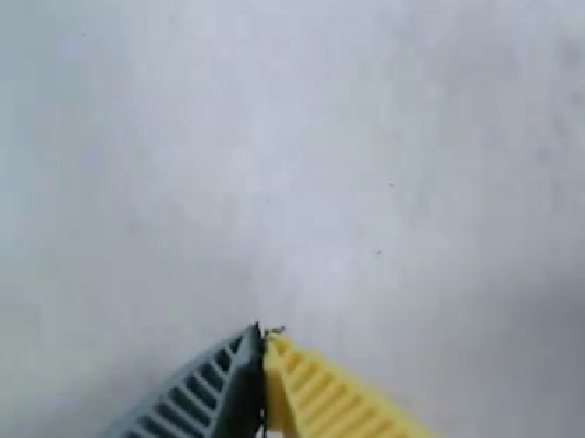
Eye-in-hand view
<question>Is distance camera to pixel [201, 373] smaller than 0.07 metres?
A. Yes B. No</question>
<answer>B. No</answer>
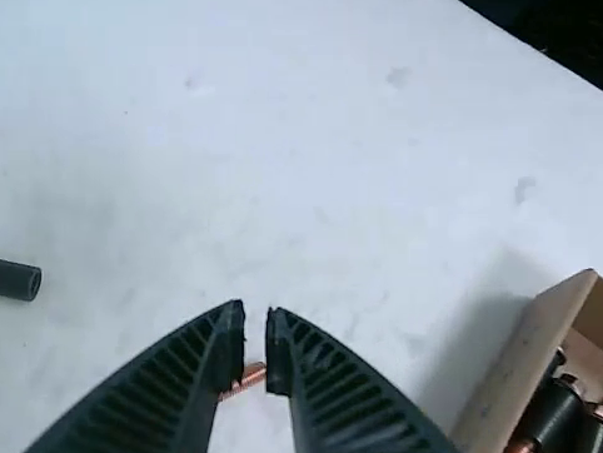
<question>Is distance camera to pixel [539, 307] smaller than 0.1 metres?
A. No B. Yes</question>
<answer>A. No</answer>
